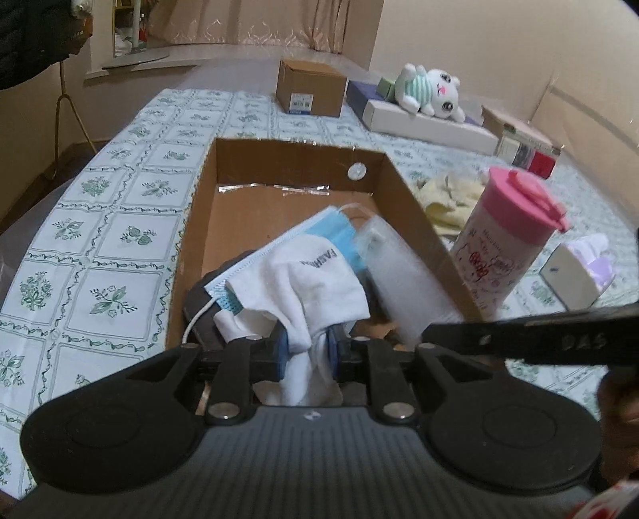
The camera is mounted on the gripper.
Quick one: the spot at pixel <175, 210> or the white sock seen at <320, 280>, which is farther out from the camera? the spot at pixel <175, 210>
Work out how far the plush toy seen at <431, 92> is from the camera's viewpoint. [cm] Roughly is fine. 57 cm
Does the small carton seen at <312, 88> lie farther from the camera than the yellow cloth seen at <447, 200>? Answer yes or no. yes
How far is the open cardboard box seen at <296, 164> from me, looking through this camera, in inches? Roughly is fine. 14 in
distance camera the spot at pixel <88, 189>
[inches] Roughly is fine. 12 in
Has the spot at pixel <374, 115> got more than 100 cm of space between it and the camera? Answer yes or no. no
